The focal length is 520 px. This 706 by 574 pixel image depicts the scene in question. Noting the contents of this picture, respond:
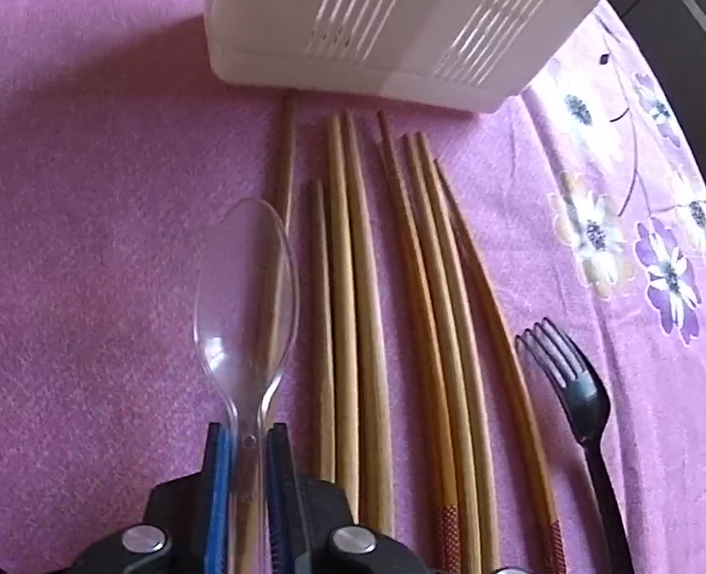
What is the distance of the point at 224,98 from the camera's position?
17.5 cm

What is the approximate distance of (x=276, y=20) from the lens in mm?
146

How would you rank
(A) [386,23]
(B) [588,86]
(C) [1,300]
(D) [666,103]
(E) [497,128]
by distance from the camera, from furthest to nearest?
(D) [666,103]
(B) [588,86]
(E) [497,128]
(A) [386,23]
(C) [1,300]

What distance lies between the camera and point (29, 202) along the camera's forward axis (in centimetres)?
13.5

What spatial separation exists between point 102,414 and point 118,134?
9.2 cm

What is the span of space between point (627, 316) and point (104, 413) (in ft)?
0.750

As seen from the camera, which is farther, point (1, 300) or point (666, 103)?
point (666, 103)

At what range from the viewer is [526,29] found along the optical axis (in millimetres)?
166

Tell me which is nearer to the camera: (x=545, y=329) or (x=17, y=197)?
(x=17, y=197)

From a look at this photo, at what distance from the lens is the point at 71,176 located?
14.3 cm

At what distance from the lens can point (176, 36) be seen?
0.178m

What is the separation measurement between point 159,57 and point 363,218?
97 millimetres

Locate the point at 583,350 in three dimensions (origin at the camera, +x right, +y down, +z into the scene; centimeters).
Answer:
(10.1, 2.5, 20.8)

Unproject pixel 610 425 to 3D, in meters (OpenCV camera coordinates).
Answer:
(0.116, 0.058, 0.203)

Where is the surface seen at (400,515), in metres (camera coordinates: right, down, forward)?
(0.017, 0.071, 0.151)

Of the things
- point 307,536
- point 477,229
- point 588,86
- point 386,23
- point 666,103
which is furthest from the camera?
point 666,103

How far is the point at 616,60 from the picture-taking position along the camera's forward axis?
1.087 ft

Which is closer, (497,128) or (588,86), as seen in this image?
(497,128)

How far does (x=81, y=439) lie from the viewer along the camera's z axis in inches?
4.77

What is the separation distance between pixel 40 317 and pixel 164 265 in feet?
0.132

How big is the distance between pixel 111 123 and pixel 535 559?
21.8 centimetres

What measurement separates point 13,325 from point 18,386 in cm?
1.8

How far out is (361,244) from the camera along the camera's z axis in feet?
0.568
